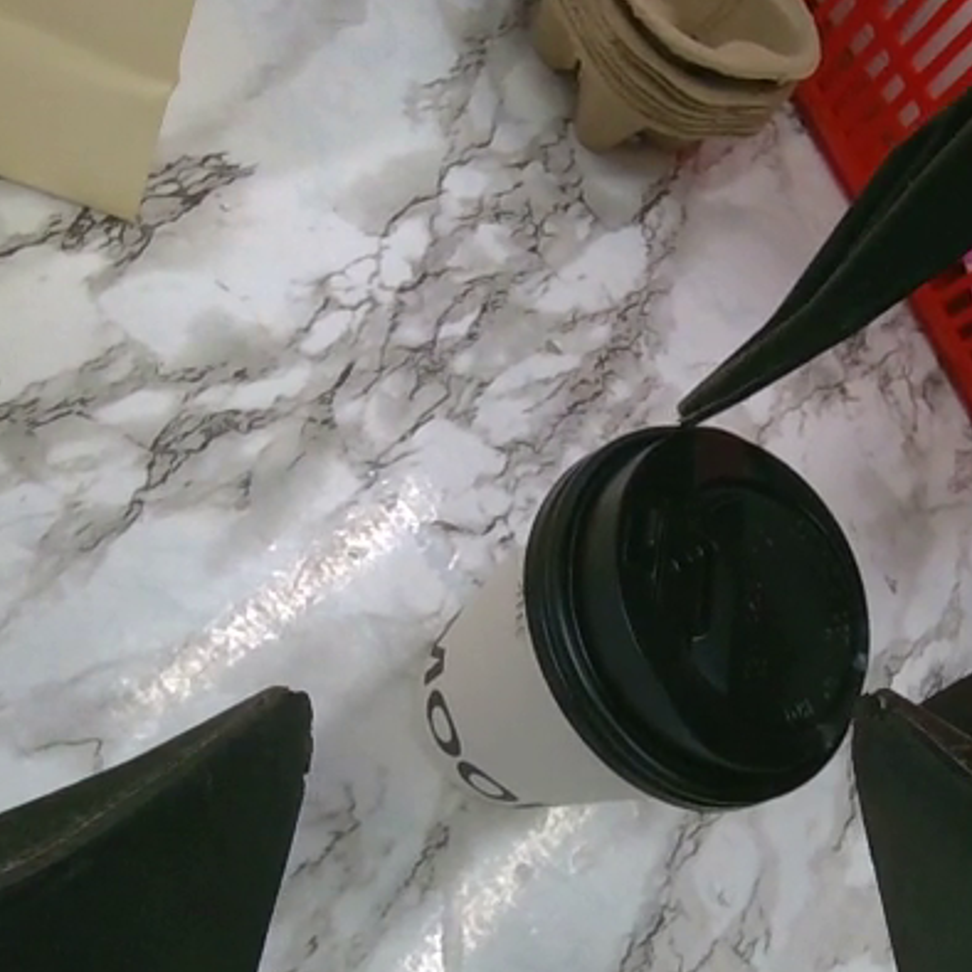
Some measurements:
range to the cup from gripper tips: 4.5 cm
